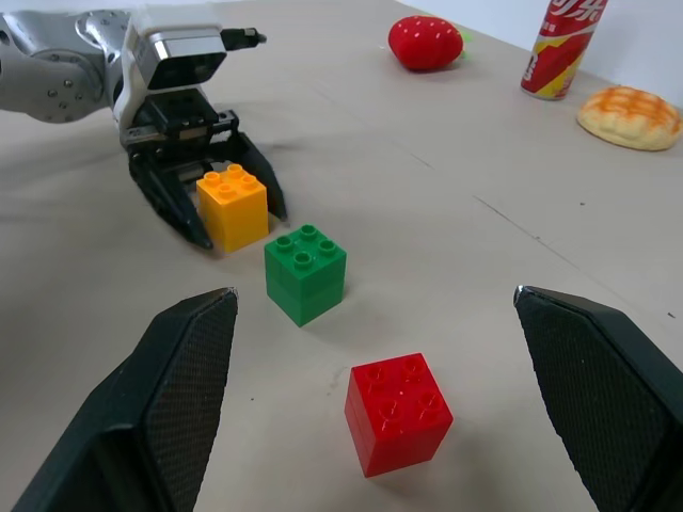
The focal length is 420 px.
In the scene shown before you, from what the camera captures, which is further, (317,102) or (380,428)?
(317,102)

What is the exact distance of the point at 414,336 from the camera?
0.221 m

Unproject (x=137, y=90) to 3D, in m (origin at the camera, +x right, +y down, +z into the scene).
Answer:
(-0.118, -0.098, 0.247)

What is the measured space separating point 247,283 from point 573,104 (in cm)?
45.2

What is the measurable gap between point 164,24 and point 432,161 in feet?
0.737

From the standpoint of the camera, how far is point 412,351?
0.214 meters

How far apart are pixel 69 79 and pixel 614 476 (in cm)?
33.4

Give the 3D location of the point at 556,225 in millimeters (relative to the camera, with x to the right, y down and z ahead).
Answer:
(157, -21, 301)

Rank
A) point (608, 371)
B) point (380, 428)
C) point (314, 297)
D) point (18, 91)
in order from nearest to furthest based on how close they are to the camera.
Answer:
point (608, 371) < point (380, 428) < point (314, 297) < point (18, 91)

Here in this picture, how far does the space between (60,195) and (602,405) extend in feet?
1.061

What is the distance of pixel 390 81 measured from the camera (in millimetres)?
490

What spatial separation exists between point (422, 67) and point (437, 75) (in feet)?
0.070

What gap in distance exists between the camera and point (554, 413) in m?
0.084

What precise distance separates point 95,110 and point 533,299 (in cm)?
32.2

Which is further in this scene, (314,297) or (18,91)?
(18,91)

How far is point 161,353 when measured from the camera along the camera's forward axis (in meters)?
0.067

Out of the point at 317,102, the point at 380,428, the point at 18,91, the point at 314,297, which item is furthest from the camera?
the point at 317,102

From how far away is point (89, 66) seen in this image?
276 millimetres

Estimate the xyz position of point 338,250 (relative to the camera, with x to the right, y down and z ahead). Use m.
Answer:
(0.001, -0.003, 0.211)

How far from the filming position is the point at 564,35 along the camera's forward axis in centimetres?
45.4

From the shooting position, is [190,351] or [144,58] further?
[144,58]

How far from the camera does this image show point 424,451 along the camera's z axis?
0.159 meters

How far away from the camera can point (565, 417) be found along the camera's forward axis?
3.17 inches
